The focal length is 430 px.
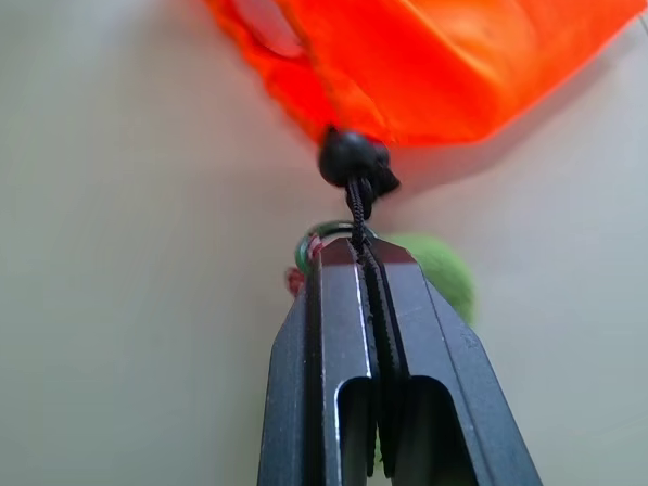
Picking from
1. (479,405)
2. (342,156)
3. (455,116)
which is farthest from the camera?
(455,116)

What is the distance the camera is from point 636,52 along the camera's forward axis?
24.3cm

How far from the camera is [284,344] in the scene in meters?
0.064

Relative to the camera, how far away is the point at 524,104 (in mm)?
178

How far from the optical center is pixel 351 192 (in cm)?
10.9

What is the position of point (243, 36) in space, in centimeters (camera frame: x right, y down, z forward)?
(-3.0, -7.9, 16.0)

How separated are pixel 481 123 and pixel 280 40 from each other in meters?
0.079

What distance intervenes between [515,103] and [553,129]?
46 mm

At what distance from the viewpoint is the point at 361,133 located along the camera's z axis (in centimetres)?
11.4

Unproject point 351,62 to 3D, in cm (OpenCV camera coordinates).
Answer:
(0.8, -5.5, 13.0)

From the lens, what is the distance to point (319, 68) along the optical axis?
0.419 ft

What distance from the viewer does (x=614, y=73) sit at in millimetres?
231

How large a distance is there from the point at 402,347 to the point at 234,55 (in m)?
0.155

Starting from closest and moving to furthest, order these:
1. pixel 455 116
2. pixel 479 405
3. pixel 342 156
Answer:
pixel 479 405, pixel 342 156, pixel 455 116

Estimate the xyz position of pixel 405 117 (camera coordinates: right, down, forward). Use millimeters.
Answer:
(26, -40, 136)

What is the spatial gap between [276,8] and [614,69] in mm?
197

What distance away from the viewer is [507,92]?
0.167 m

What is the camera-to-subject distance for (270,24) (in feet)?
0.488

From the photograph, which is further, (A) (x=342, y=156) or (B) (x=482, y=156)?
(B) (x=482, y=156)

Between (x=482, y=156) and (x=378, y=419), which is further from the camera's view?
(x=482, y=156)

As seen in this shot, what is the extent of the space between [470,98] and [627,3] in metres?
0.124

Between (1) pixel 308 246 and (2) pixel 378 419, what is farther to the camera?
(1) pixel 308 246

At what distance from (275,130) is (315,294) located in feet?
0.363
